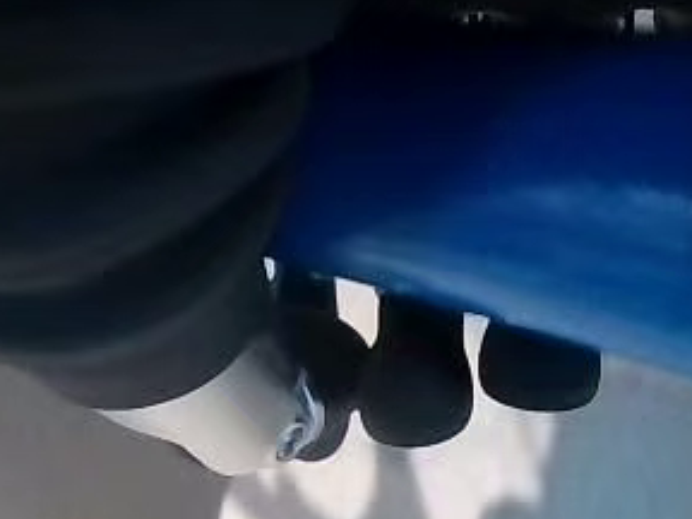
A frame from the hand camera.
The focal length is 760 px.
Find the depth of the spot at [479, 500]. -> 0.375 metres.
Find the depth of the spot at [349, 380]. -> 0.130 metres.
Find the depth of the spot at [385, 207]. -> 0.094 metres.
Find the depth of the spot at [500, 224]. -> 0.085 metres.
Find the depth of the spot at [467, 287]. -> 0.091 metres.
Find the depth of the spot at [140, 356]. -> 0.079 metres.
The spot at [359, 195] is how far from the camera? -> 0.096 metres.
